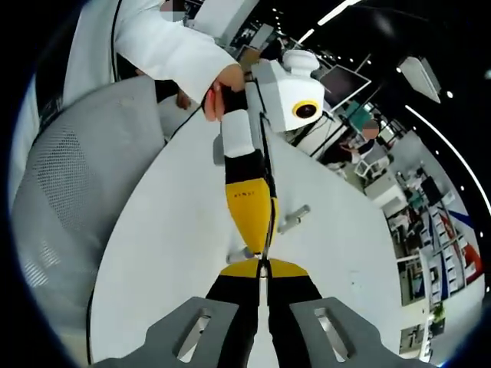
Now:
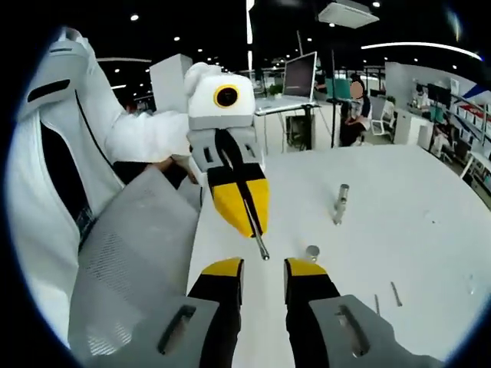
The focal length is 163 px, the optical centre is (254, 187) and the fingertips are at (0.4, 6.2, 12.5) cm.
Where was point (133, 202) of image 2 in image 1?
[110, 104]
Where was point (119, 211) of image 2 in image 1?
[91, 108]
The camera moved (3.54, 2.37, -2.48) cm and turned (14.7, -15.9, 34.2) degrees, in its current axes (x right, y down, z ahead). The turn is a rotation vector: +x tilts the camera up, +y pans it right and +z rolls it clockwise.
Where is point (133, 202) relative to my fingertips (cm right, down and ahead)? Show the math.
Same point in image 1: (110, 104)
Lens distortion: too large to triangulate
Estimated depth ~ 24.6 cm
Right of the camera ~ -22.9 cm
Down from the camera ~ 2.9 cm
From the fingertips = (right, down, depth) - fingertips = (-22.9, 2.9, 24.6) - (0.4, 6.2, 12.5) = (-23.3, -3.3, 12.1) cm
If I closed now, would that point be between the fingertips? no
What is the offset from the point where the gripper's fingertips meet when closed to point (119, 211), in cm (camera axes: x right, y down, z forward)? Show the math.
Same point in image 1: (91, 108)
Lens distortion: too large to triangulate
Estimated depth ~ 21.5 cm
Right of the camera ~ -24.3 cm
Down from the camera ~ 4.2 cm
From the fingertips = (right, down, depth) - fingertips = (-24.3, 4.2, 21.5) - (0.4, 6.2, 12.5) = (-24.7, -2.0, 9.0) cm
If I closed now, would that point be between the fingertips? no
